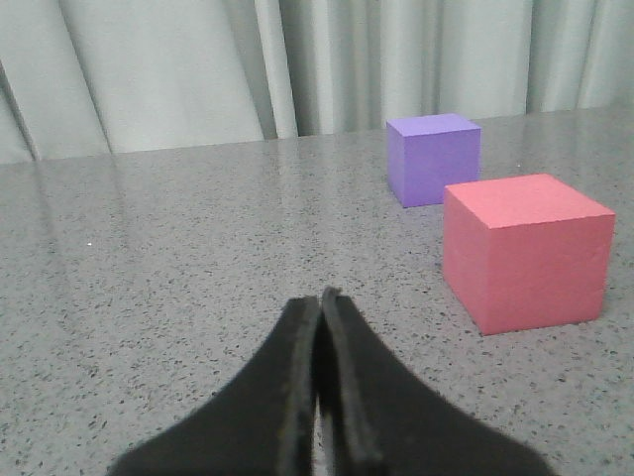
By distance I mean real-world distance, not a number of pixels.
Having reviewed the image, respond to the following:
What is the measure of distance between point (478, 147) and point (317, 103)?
305 mm

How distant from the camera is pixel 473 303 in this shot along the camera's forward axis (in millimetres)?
251

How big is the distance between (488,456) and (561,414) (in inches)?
6.39

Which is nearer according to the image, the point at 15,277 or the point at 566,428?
the point at 566,428

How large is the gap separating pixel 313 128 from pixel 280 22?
138mm

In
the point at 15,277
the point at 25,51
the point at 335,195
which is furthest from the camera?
the point at 25,51

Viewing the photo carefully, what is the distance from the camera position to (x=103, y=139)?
62.0 cm

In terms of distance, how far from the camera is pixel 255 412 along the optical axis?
6.9 cm

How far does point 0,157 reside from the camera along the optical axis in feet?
2.008

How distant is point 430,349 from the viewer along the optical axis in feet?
0.770

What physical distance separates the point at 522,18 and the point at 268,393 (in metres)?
0.646

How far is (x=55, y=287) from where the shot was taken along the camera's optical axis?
323 millimetres

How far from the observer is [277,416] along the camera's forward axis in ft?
0.221

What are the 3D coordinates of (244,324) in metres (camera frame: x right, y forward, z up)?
(-0.040, 0.266, -0.059)

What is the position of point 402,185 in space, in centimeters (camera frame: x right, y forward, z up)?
(6.9, 39.3, 2.4)

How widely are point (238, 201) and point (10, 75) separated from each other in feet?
1.145

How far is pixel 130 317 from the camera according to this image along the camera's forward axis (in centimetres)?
28.1

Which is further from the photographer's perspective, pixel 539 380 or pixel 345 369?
pixel 539 380

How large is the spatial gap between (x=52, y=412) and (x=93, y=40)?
19.11 inches

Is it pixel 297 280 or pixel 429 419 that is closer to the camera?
pixel 429 419

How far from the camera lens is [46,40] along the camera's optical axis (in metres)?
0.560

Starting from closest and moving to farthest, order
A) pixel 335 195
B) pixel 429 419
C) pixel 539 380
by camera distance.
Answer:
1. pixel 429 419
2. pixel 539 380
3. pixel 335 195

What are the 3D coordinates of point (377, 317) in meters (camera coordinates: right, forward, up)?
(0.032, 0.261, -0.055)
